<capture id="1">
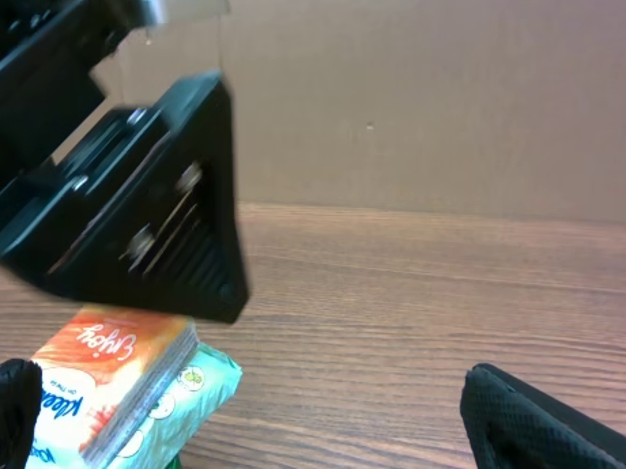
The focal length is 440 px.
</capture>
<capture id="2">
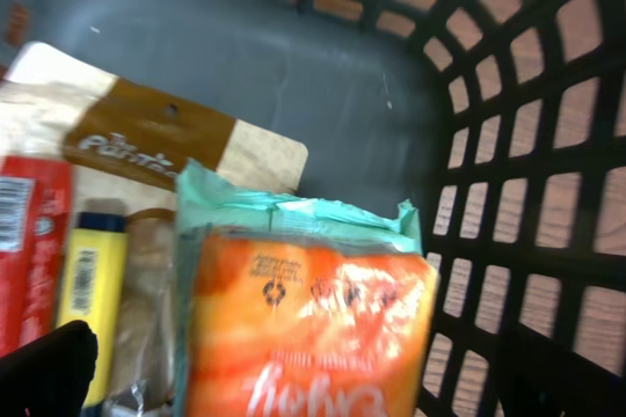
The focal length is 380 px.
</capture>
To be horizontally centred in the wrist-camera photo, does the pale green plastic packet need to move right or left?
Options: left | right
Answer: right
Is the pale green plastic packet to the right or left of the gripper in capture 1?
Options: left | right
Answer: left
